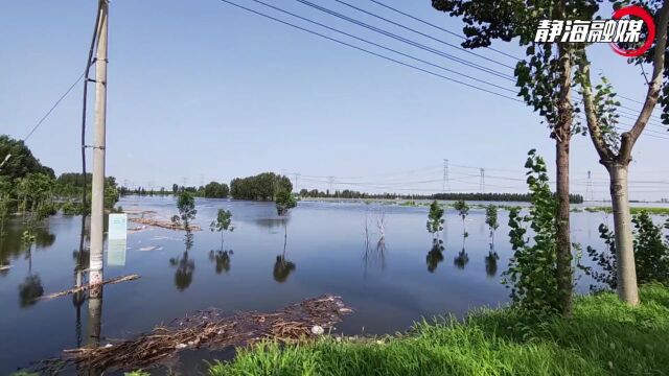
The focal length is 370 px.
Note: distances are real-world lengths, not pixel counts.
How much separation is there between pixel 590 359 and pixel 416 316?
6261 mm

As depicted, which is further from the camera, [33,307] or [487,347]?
[33,307]

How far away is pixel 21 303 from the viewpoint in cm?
922

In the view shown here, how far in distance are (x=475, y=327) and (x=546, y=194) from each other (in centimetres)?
207

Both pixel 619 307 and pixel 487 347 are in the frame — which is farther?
pixel 619 307

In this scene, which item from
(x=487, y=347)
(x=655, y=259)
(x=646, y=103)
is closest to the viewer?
(x=487, y=347)

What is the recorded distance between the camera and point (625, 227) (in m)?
5.98

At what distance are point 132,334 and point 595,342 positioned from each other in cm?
797

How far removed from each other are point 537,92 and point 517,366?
11.5 feet

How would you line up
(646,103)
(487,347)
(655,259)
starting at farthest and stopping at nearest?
(655,259) > (646,103) > (487,347)

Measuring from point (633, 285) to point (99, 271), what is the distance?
29.2 feet

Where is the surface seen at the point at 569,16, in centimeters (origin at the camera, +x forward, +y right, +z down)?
(525, 331, -242)

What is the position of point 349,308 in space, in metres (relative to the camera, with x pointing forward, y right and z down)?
(10.40, 0.42, 3.37)

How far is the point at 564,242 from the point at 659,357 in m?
1.53

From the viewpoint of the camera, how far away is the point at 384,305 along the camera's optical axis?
35.5 ft

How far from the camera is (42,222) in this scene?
27.8 meters

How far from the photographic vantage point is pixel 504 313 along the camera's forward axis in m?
6.23

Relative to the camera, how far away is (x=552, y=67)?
504 centimetres

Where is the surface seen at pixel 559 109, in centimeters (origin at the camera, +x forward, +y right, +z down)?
(496, 300, -105)

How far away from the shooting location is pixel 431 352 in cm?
423

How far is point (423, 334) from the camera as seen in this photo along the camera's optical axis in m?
5.41

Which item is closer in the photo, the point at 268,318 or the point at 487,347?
the point at 487,347

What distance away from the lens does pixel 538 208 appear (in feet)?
15.9
